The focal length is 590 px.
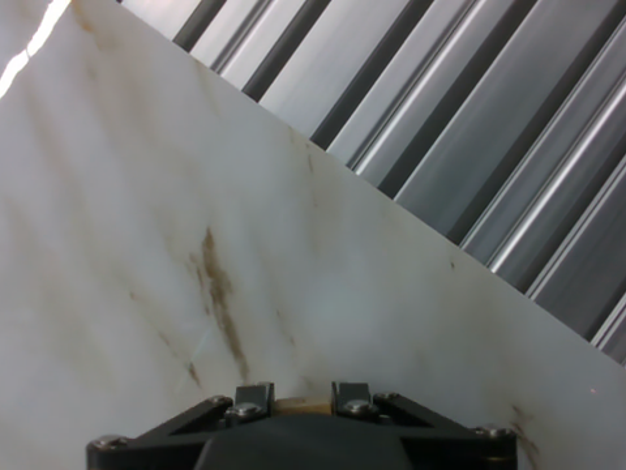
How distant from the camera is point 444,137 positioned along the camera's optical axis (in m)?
0.280

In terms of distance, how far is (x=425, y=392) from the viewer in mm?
279

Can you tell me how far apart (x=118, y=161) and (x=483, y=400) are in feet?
0.674

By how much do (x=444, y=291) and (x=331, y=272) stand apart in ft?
0.177

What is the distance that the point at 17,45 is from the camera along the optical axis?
0.277 metres

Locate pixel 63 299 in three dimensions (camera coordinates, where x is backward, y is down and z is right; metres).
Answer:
(-0.277, 0.030, -0.117)

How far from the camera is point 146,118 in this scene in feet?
0.911

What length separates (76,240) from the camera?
0.910ft

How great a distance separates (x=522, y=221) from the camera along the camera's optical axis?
0.281 metres

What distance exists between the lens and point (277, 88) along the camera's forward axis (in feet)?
0.917

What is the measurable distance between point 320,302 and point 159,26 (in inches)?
5.93

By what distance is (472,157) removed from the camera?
0.280m

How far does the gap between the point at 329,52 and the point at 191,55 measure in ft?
0.214

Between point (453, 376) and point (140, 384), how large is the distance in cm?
14.7

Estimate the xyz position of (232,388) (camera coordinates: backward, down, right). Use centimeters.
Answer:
(-27.8, 7.2, -3.8)

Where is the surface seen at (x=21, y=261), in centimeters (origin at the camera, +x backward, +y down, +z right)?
(-27.7, 1.2, -13.6)

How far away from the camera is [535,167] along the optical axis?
0.281 meters

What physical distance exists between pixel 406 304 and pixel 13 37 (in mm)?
223
